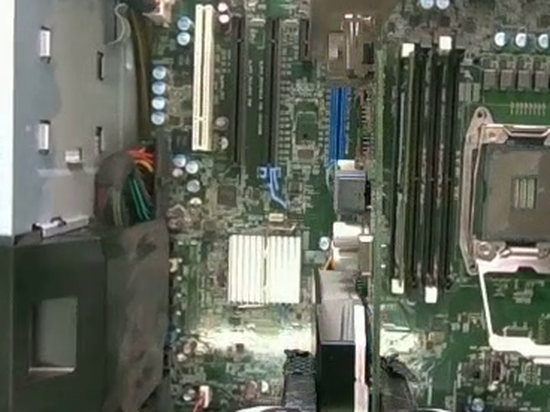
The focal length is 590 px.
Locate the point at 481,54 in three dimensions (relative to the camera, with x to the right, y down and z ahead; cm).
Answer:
(12.6, -9.2, 34.8)

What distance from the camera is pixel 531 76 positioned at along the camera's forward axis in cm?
34.3

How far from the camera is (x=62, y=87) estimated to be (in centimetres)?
26.6

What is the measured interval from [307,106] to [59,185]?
0.156 metres

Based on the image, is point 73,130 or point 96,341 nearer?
point 96,341

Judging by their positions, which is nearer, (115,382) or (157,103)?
(115,382)

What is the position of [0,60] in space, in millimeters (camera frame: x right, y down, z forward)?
(-102, -54, 224)

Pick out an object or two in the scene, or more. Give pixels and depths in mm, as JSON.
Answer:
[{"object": "gpu", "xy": [338, 341], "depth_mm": 134}]

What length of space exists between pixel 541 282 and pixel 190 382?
229 mm

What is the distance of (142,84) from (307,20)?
0.351 feet

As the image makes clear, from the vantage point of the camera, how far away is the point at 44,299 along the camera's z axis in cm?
23.8

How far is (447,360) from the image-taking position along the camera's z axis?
365 mm

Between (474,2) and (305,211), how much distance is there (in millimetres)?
163

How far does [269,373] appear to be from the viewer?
37.5 cm

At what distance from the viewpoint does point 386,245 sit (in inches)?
14.16

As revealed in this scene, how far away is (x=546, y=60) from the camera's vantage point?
344 millimetres

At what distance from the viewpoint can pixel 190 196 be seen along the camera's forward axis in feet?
1.210

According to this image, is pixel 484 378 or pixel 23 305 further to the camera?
pixel 484 378
